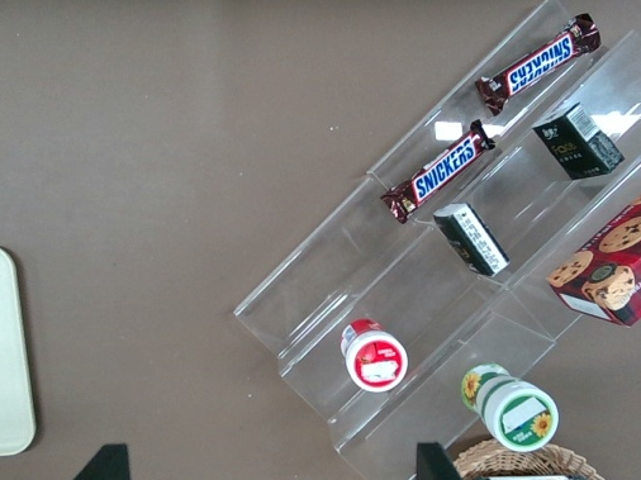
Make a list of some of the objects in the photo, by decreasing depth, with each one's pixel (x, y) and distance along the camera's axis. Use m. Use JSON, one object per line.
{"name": "brown chocolate bar", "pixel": [406, 198], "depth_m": 0.510}
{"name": "small black box", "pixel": [584, 151], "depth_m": 0.467}
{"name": "small black box", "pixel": [465, 231], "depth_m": 0.448}
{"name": "white red-lidded container", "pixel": [376, 361], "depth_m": 0.402}
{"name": "white green-lidded container", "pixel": [516, 412], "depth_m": 0.389}

